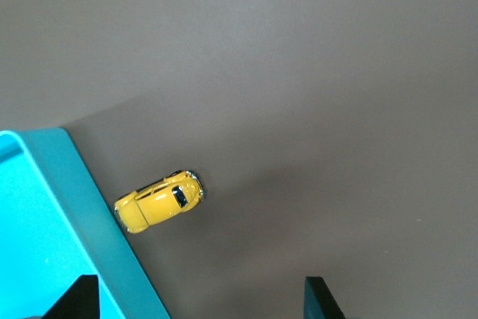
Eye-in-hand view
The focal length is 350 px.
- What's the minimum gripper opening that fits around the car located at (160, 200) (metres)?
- To fit around the car located at (160, 200), the fingers should spread 0.044m.
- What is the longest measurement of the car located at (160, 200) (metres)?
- In real life, the car located at (160, 200) is about 0.102m long.
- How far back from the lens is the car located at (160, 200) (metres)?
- From where the picture was taken, the car located at (160, 200) is about 0.394m away.
